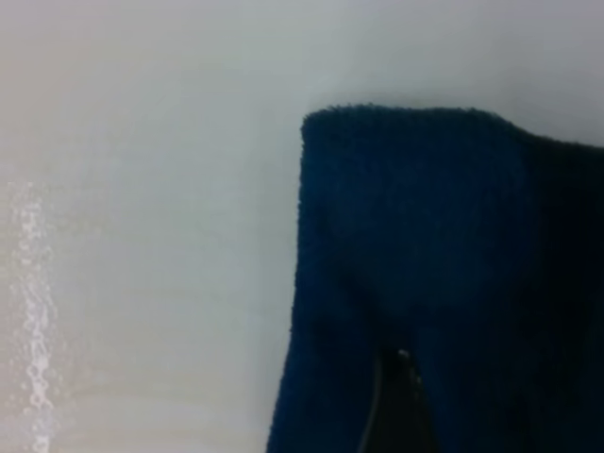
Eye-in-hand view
Of the two, the point at <558, 209> and the point at <68, 214>, which one is farther back?

The point at <68, 214>

Camera distance of the point at <102, 433>?

Roughly 16.0 centimetres

I'd like the distance from the camera to the point at <21, 424>.

Roughly 16.3 centimetres

Range to the point at <222, 114>?

Roughly 15.7 centimetres

The point at <547, 168> — depth?

Roughly 13.8 centimetres

Distance of the point at <242, 199> from the lens?

Roughly 15.6 centimetres

